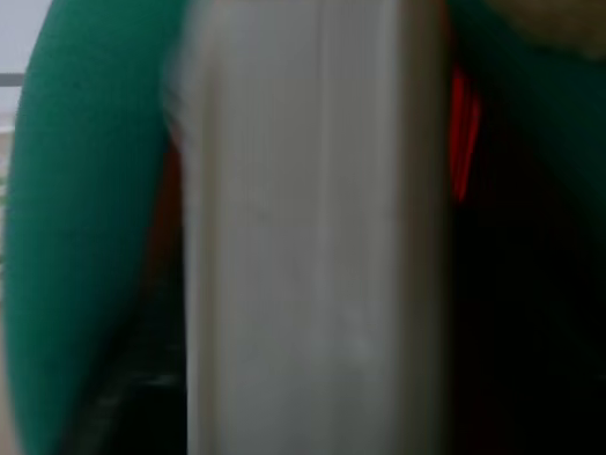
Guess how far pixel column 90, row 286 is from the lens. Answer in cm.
7.1 cm
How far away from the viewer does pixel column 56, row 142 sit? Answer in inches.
2.8 in
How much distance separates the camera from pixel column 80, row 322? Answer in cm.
6.9 cm
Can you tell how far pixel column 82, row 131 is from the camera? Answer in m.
0.072 m
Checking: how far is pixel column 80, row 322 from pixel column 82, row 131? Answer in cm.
3.0 cm
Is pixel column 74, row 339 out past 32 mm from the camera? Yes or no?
yes
